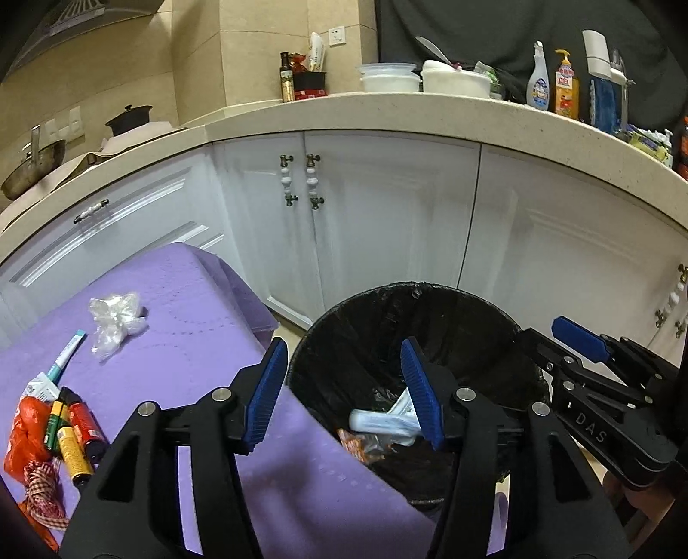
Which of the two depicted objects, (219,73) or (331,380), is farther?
(219,73)

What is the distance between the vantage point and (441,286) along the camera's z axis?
0.34 m

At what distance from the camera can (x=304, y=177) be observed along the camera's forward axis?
536mm

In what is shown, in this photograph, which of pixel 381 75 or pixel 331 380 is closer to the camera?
pixel 331 380

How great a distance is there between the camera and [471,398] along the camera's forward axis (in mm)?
71

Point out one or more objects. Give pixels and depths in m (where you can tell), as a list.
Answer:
- black liner (430, 301): 0.352 m
- purple-covered table (172, 344): 0.190 m
- speckled countertop (430, 112): 0.299 m
- orange wrapper (26, 434)
- thin tube (67, 357)

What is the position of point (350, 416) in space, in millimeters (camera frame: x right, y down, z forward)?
(6, 189, 327)

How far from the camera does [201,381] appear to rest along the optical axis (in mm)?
162

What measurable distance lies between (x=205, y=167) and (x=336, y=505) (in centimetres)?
87.1

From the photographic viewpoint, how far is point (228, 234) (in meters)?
0.86

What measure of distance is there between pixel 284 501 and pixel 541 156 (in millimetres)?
415

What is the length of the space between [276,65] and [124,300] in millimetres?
1044

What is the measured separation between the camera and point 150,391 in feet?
0.49

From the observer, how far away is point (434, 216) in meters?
0.42

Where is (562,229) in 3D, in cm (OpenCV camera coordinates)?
(31.4, -7.0, 28.5)

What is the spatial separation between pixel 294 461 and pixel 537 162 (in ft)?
1.36

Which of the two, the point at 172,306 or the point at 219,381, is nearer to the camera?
the point at 219,381

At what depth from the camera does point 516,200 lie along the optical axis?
1.040ft
